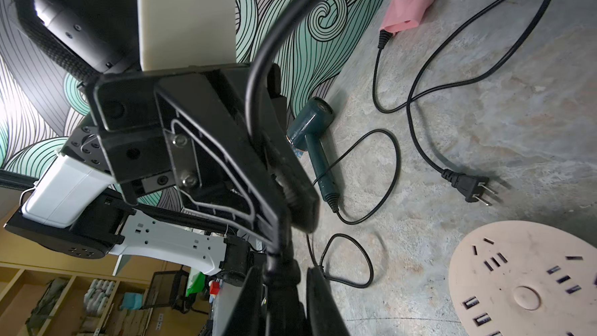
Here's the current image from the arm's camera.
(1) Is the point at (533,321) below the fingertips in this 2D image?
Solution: Yes.
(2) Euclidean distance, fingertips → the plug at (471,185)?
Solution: The gap between the jaw tips and the plug at (471,185) is about 241 mm.
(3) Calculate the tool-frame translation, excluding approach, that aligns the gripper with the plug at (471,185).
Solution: In gripper coordinates, pointing the fingers straight at the plug at (471,185) calls for a shift of 195 mm right and 46 mm down.
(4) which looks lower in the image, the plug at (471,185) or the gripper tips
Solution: The gripper tips are lower in the image.
